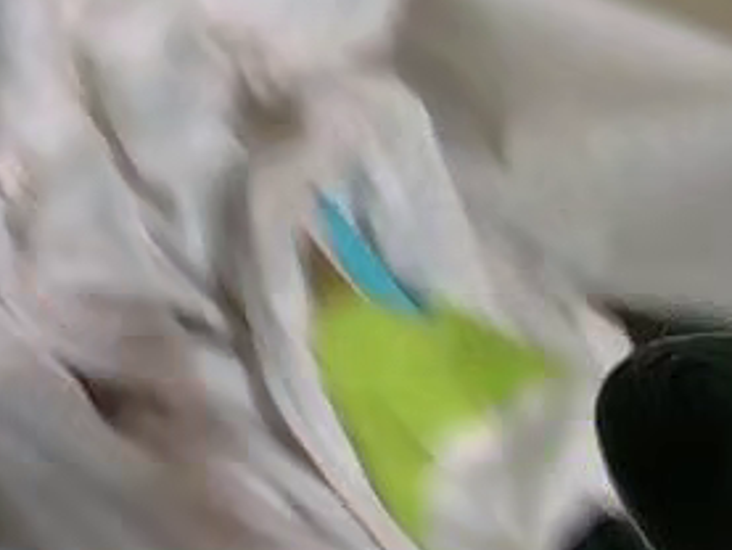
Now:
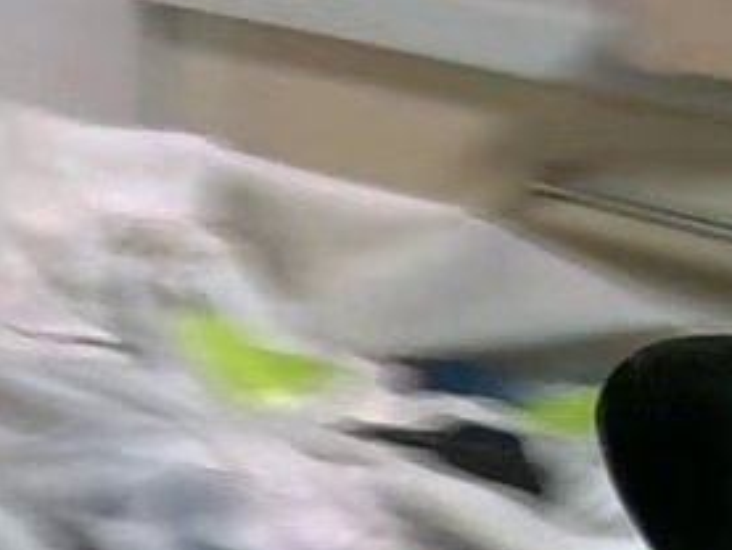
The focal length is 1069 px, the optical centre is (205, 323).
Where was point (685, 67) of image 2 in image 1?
out of view
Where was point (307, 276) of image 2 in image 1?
[535, 154]
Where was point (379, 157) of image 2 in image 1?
out of view
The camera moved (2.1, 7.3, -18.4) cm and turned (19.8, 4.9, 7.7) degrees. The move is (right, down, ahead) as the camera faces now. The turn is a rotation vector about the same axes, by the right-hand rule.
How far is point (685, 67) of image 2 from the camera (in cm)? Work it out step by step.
In image 1: out of view, so can't triangulate
Estimated depth ~ 46.3 cm
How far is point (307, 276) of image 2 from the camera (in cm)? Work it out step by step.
In image 1: (535, 154)
Lens distortion: small
Without the rotation = (535, 154) rotated by (-19.8, -4.9, -7.7) degrees = (436, 490)
Disparity in y = 490 - 276 = 214 px
Pixels from centre = 490 - 323 = 167 px
Depth = (focal length * move down - pixels from centre * move ahead) / disparity = (1069 * 7.3 - 167 * (-18.4)) / 214 = (7803.7 - (-3072.8)) / 214 = 10876.5 / 214 = 50.8 cm
